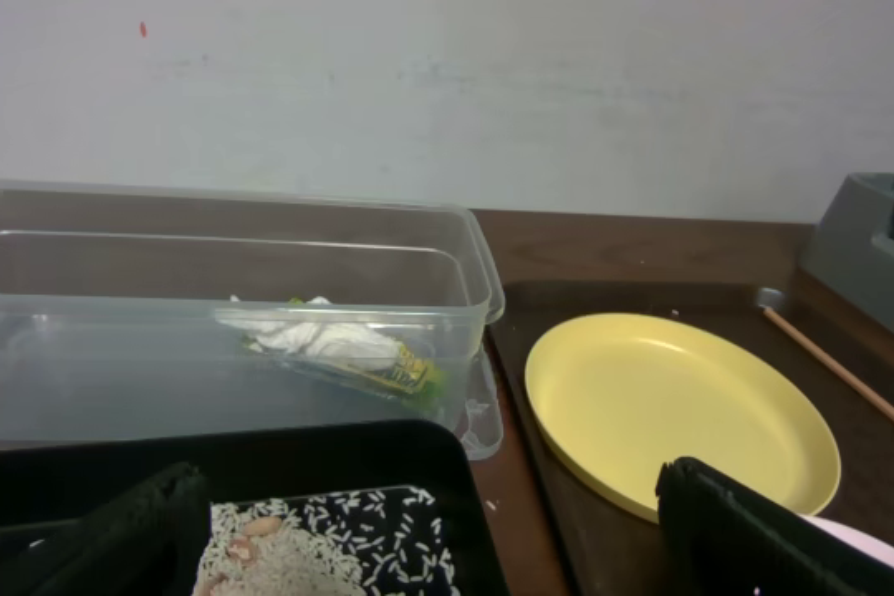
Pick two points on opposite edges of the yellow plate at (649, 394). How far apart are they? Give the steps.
Physical size ≈ 17.4 cm
Edges: (538, 421), (815, 409)
Size in pixels = √((815 - 538)² + (421 - 409)²) = 277 px
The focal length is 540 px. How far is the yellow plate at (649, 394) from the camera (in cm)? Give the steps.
Distance = focal length · physical size / size in pixels = 540 · 17.4 / 277 = 33.9 cm
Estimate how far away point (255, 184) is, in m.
0.573
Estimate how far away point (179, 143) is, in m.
0.542
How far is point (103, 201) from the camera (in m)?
0.335
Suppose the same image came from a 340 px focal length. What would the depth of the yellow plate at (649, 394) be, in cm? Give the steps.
Distance = focal length · physical size / size in pixels = 340 · 17.4 / 277 = 21.4 cm
